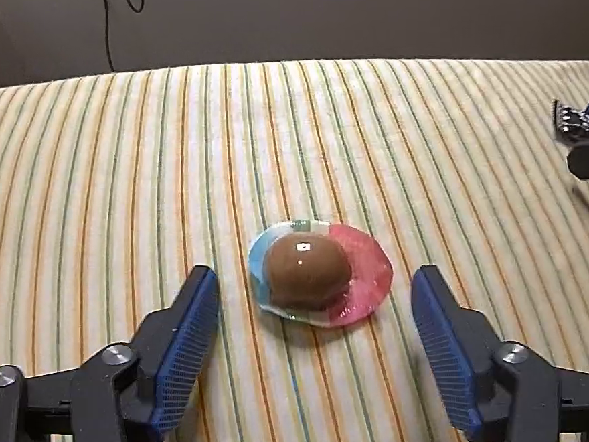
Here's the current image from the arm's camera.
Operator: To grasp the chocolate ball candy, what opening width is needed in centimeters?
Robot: 2.8 cm
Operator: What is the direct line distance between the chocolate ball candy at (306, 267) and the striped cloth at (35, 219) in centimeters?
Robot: 10.6 cm
